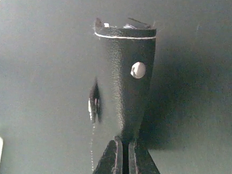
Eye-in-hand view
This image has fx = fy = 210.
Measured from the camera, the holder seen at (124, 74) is 0.08 metres away.
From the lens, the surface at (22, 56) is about 0.33 metres away.
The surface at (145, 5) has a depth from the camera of 0.17 metres.
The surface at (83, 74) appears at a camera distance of 0.22 metres.
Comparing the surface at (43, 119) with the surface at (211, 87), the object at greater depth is the surface at (43, 119).
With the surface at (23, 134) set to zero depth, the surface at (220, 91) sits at -0.19 metres.
